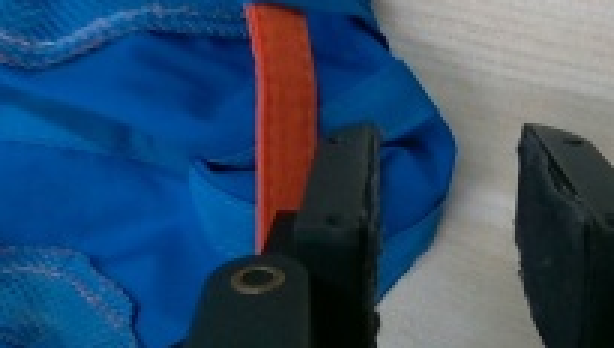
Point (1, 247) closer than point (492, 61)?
nope
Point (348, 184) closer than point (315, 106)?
yep
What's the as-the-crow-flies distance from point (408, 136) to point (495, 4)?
My estimate is 4.1 cm.
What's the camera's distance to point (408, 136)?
Its depth is about 12.0 cm.
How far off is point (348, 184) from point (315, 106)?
Straight line: 2.6 cm.
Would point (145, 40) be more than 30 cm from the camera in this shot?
nope
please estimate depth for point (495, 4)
Estimated at 13.7 cm.
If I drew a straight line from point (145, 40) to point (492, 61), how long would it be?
Close to 7.4 cm.
